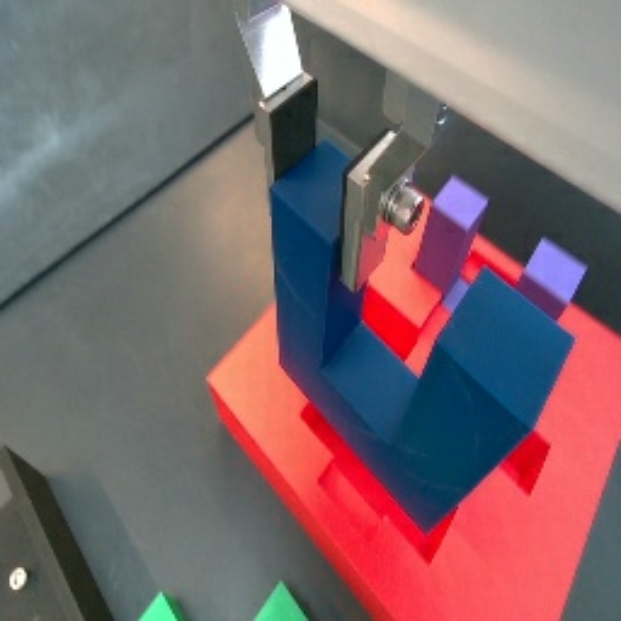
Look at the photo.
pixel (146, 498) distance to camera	28cm
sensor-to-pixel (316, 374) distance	19cm
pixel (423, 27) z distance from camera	7cm
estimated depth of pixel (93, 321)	35cm
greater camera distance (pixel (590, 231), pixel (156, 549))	pixel (590, 231)
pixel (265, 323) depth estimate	29cm
